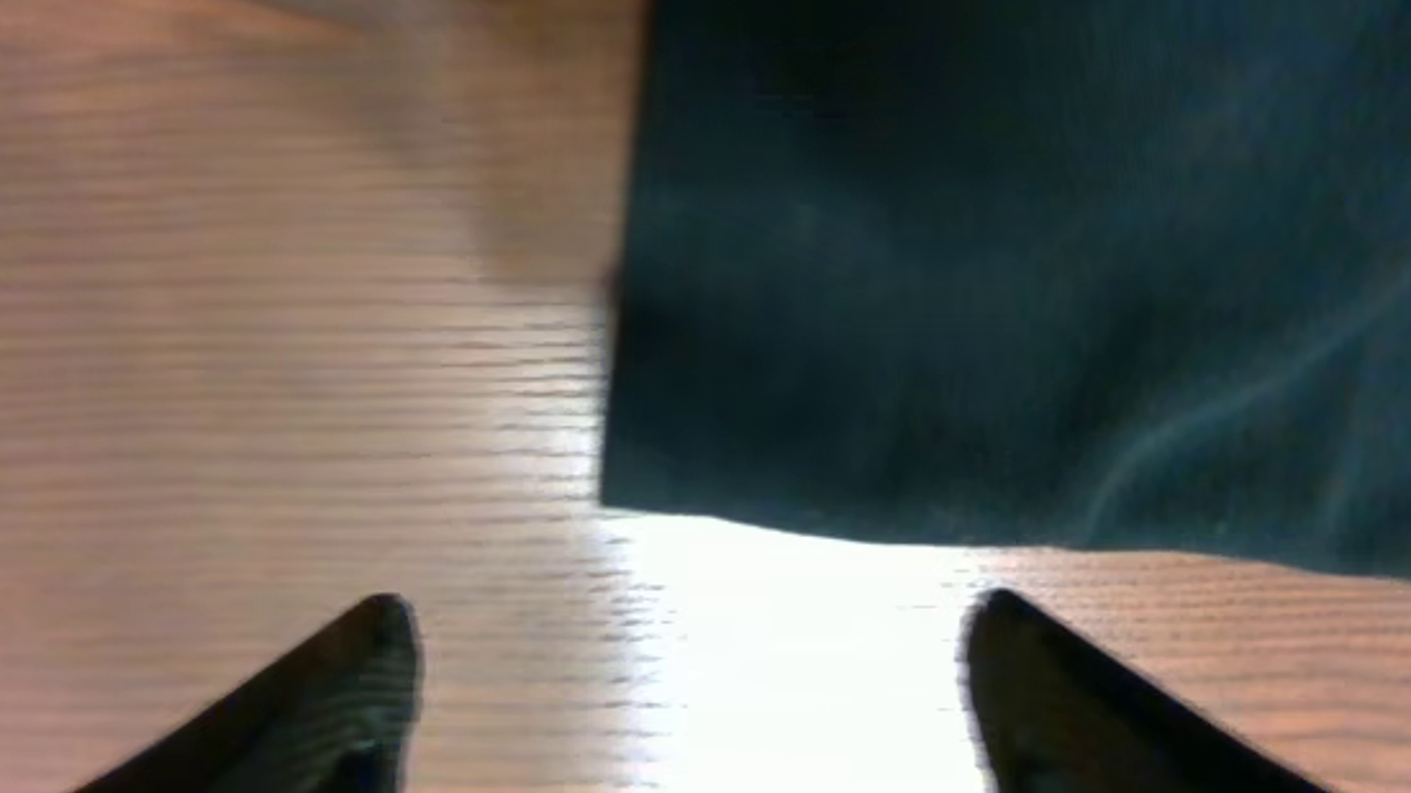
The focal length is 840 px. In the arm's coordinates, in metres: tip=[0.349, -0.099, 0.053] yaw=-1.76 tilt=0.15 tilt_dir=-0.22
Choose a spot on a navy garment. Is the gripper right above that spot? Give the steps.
Navy garment: at (1065, 273)
Going straight down, the gripper lands at: (688, 424)
Error right in the image ≈ 0.065 m
Error up in the image ≈ 0.030 m
Image right, in the arm's axes = (cos(yaw), sin(yaw)) = (cos(-1.76), sin(-1.76)) = (-0.188, -0.982)
Image up, in the arm's axes = (-sin(yaw), cos(yaw)) = (0.982, -0.188)
Move = error right × image right + error up × image up = 0.065 × (-0.188, -0.982) + 0.030 × (0.982, -0.188) = (0.017, -0.069) m
Goal = tip + move = (0.349, -0.099) + (0.017, -0.069) = (0.366, -0.168) m
Distance to move = √(0.017² + (-0.069)²) = 0.071 m
Lined up (within 0.02 m)? 0.071 ≥ 0.02, so no
